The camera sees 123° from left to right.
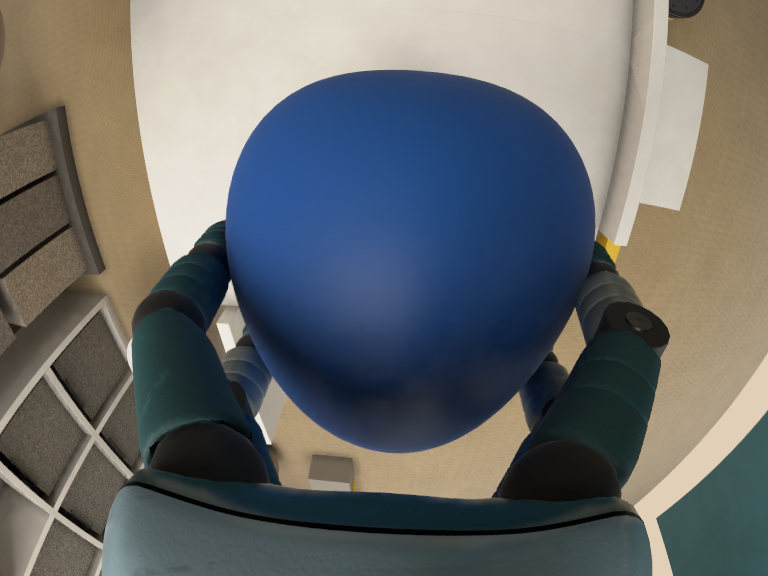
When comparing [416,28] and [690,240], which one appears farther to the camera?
[690,240]

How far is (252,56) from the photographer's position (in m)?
0.37

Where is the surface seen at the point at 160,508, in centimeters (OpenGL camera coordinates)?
(-2.5, -2.4, -2.9)

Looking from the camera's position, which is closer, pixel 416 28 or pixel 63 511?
pixel 416 28

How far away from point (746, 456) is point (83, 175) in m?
4.92

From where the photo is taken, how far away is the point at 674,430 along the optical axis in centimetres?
166.3

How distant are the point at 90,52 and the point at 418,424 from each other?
143.4 centimetres

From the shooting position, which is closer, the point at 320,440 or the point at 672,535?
the point at 320,440

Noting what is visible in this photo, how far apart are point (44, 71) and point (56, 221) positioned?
0.60 meters

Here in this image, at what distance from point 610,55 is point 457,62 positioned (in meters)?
0.21

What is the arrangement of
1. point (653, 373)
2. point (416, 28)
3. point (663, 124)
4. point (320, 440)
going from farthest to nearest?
point (320, 440)
point (663, 124)
point (416, 28)
point (653, 373)

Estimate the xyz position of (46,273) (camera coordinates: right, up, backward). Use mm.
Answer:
(-1243, 53, -897)

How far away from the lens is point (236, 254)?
3.38 inches

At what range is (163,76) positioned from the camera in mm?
373

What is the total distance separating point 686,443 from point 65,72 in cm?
400.2

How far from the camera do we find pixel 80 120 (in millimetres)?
846

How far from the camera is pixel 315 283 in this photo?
0.216 feet

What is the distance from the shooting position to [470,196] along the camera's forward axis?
0.06 metres

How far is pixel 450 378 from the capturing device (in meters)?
0.07

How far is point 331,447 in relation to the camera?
172.9 cm

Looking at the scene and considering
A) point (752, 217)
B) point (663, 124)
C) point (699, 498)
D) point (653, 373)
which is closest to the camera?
point (653, 373)

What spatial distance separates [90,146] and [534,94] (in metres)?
1.37

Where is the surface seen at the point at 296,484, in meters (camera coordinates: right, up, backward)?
(-0.569, -1.278, -2.036)
